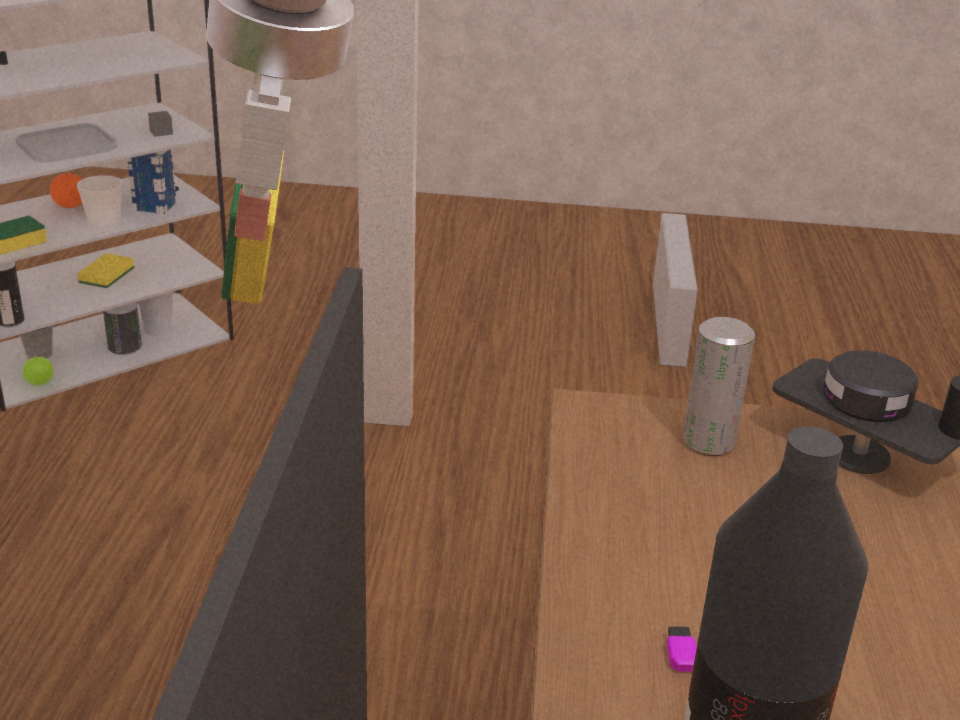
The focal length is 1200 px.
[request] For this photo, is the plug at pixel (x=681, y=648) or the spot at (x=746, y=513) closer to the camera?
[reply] The spot at (x=746, y=513).
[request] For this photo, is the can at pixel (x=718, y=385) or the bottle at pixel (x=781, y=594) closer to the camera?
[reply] The bottle.
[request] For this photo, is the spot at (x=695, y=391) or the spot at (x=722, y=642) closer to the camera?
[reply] The spot at (x=722, y=642).
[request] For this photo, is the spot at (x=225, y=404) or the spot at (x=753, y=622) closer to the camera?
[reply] The spot at (x=753, y=622).
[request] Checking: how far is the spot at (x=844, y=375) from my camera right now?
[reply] 1.155m.
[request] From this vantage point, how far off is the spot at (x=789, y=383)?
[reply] 1.206m.
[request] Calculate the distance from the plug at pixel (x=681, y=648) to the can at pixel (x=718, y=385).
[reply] 0.300m.
